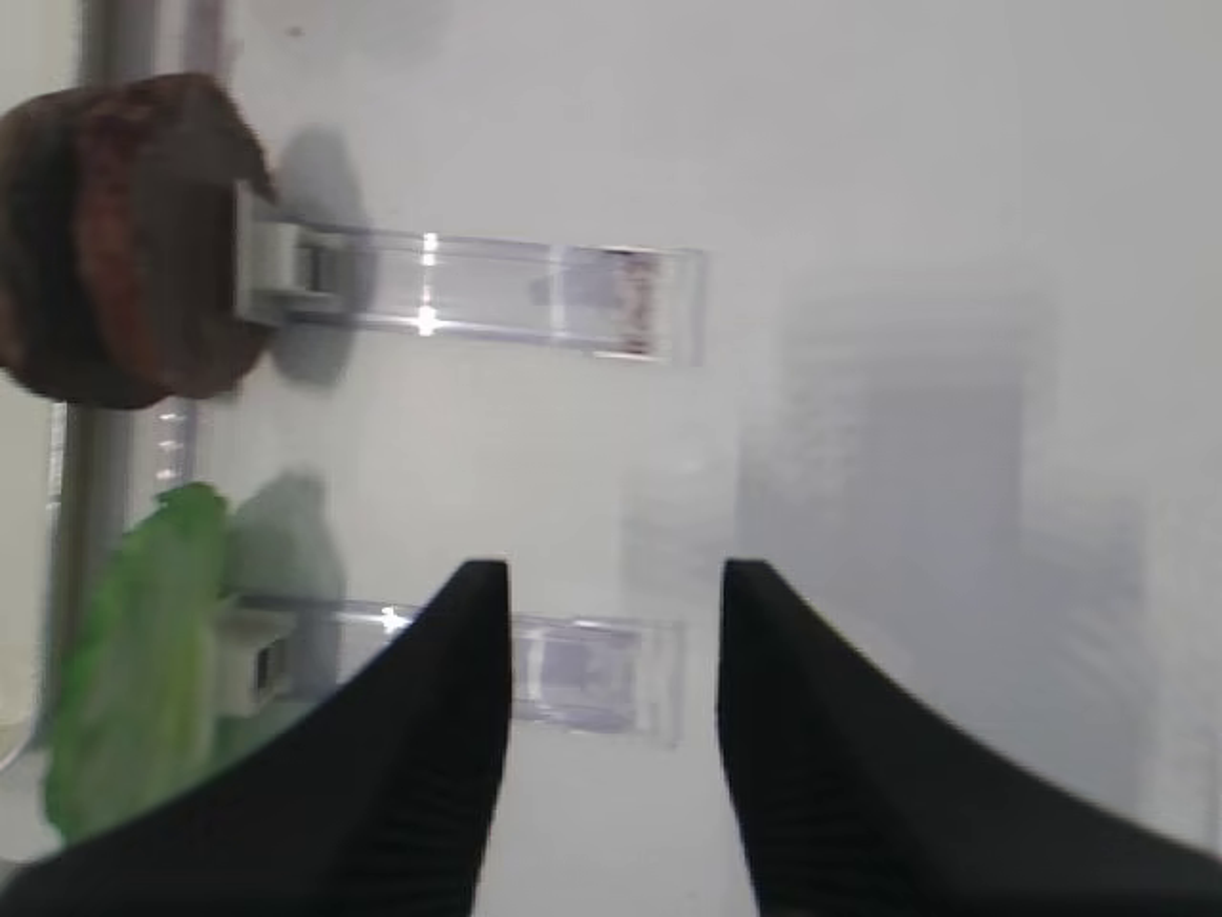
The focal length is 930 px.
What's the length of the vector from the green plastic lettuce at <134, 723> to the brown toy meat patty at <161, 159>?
Roughly 14.2 cm.
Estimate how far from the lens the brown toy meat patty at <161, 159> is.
Roughly 23.0 cm from the viewpoint.
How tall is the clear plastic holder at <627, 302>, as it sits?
I'd say 4.5 cm.
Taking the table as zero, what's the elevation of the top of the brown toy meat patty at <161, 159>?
Its top is 9.4 cm up.
